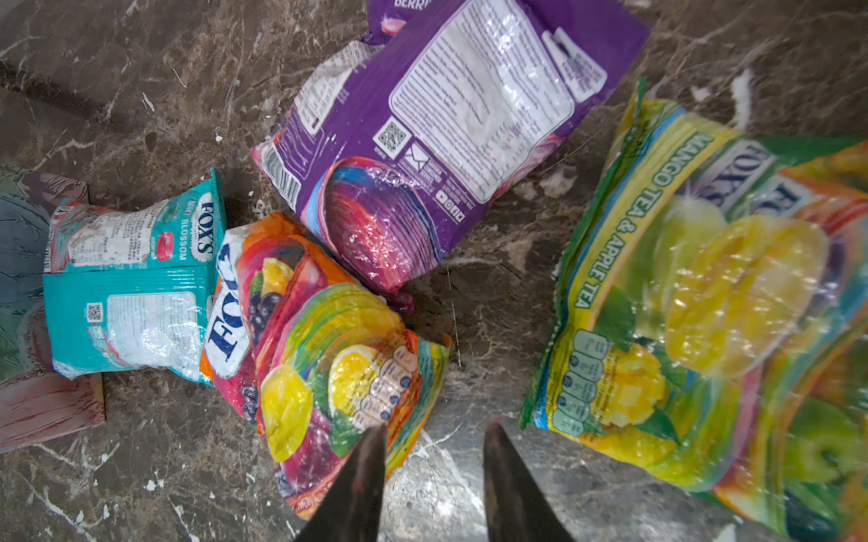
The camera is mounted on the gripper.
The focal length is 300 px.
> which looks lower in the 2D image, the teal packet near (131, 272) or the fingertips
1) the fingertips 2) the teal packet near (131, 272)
1
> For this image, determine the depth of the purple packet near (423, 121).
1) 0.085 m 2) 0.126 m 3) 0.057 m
2
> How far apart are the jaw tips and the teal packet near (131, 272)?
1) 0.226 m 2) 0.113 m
1
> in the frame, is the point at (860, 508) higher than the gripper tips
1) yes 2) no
2
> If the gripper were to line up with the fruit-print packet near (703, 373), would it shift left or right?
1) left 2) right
2
